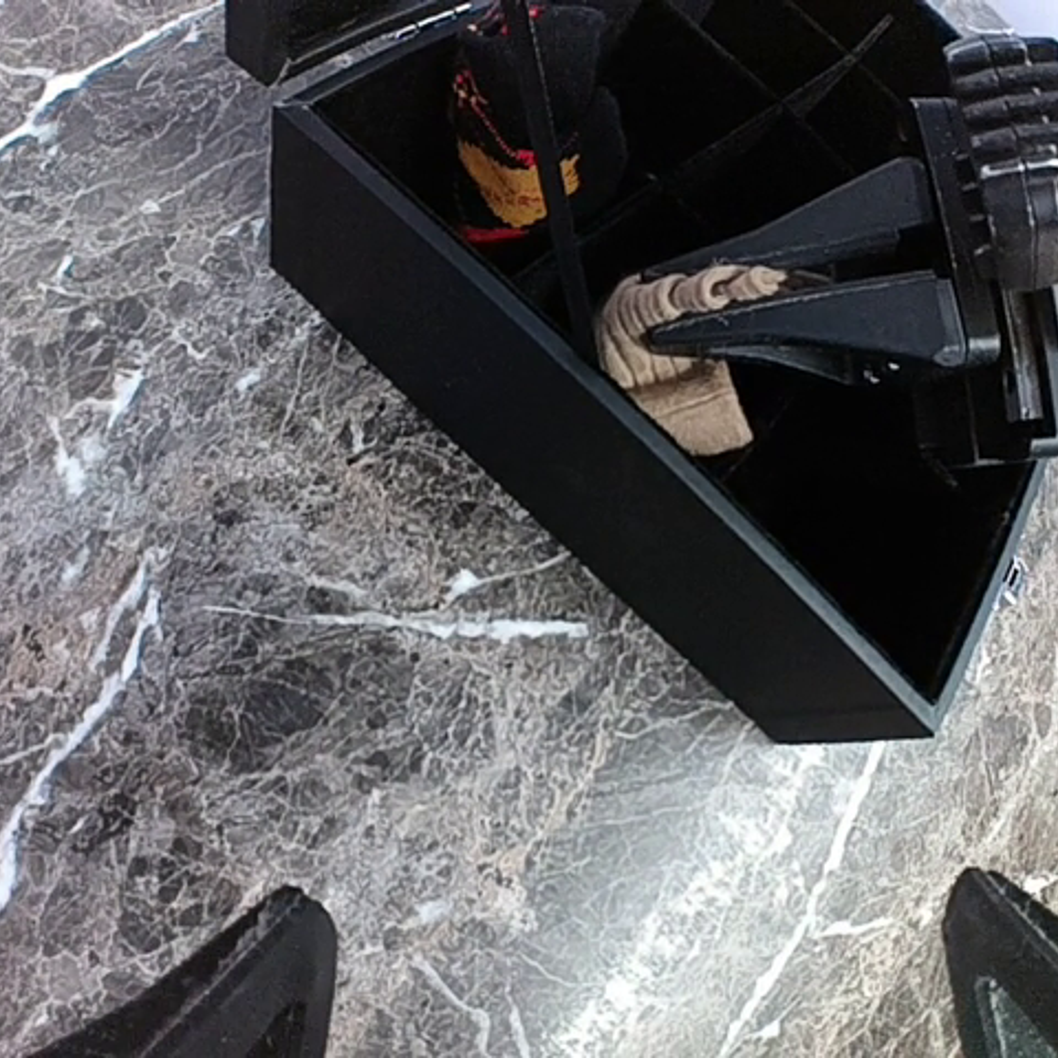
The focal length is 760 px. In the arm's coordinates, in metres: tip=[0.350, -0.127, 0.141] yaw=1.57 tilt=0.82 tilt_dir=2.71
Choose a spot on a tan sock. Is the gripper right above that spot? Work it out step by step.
Tan sock: at (684, 395)
Where the gripper would land: (462, 843)
Gap right in the picture ≈ 0.046 m
Gap up in the picture ≈ 0.121 m
Picture right, in the arm's axes = (cos(yaw), sin(yaw)) = (cos(1.57), sin(1.57)) = (0.001, 1.000)
Picture up, in the arm's axes = (-sin(yaw), cos(yaw)) = (-1.000, 0.001)
Move = gap right * picture right + gap up * picture up = 0.046 * (0.001, 1.000) + 0.121 * (-1.000, 0.001) = (-0.121, 0.046) m
Target = tip + move = (0.350, -0.127) + (-0.121, 0.046) = (0.229, -0.081) m
Length of the move = sqrt((-0.121)^2 + 0.046^2) = 0.129 m
Lined up (within 0.02 m)? 0.129 >= 0.02, so no
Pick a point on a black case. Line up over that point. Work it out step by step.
Black case: at (860, 589)
Where the gripper would land: (462, 843)
Gap right in the picture ≈ 0.134 m
Gap up in the picture ≈ 0.081 m
Picture right, in the arm's axes = (cos(yaw), sin(yaw)) = (cos(1.57), sin(1.57)) = (0.001, 1.000)
Picture up, in the arm's axes = (-sin(yaw), cos(yaw)) = (-1.000, 0.001)
Move = gap right * picture right + gap up * picture up = 0.134 * (0.001, 1.000) + 0.081 * (-1.000, 0.001) = (-0.081, 0.134) m
Target = tip + move = (0.350, -0.127) + (-0.081, 0.134) = (0.269, 0.007) m
Length of the move = sqrt((-0.081)^2 + 0.134^2) = 0.157 m
Lined up to begin with (within 0.02 m)? 0.157 >= 0.02, so no
